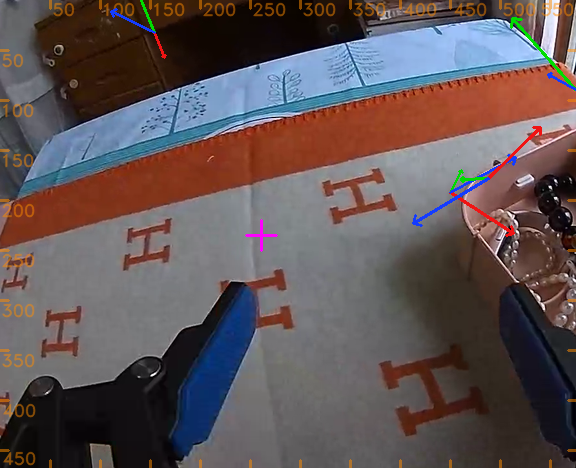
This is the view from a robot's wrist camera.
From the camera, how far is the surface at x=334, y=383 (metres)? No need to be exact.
Estimated at 0.21 metres.
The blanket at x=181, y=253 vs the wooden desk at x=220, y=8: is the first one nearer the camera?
Yes.
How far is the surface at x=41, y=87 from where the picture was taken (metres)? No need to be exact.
1.07 metres or so.
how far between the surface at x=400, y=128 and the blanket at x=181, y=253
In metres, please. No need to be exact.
About 0.21 metres.
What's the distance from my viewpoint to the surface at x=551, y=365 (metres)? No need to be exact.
The camera is 0.07 metres from the surface at x=551, y=365.
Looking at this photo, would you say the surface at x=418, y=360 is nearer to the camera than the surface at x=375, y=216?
Yes.
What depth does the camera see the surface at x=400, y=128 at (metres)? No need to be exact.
0.32 metres or so.
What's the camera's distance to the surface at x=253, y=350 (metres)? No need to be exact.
It's about 0.24 metres away.
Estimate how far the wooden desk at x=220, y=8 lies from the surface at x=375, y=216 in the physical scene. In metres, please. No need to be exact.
Somewhere around 0.93 metres.
